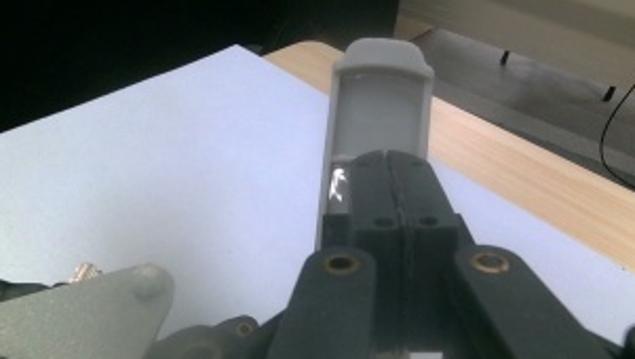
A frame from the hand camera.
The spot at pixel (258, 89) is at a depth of 0.412 m.
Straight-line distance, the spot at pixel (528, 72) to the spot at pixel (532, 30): 0.549 m.
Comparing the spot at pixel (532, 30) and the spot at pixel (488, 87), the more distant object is the spot at pixel (488, 87).
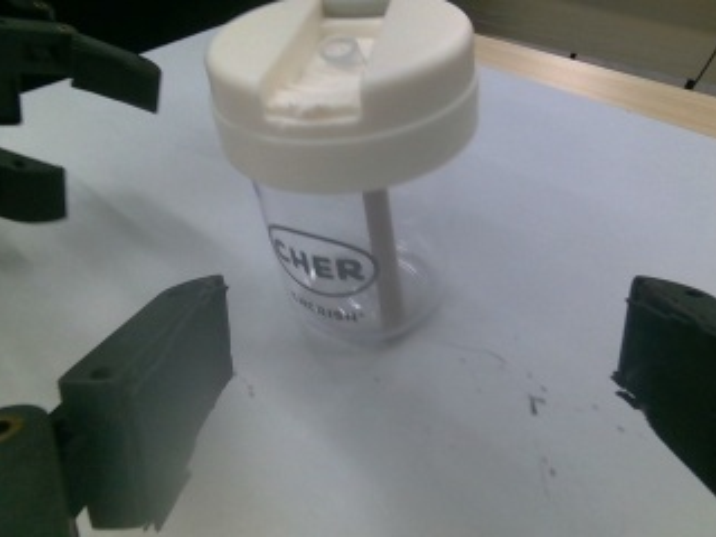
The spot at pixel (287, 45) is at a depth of 0.137 m.
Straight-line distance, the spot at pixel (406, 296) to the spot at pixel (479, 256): 0.043 m.
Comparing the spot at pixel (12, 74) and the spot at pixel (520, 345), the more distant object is the spot at pixel (12, 74).
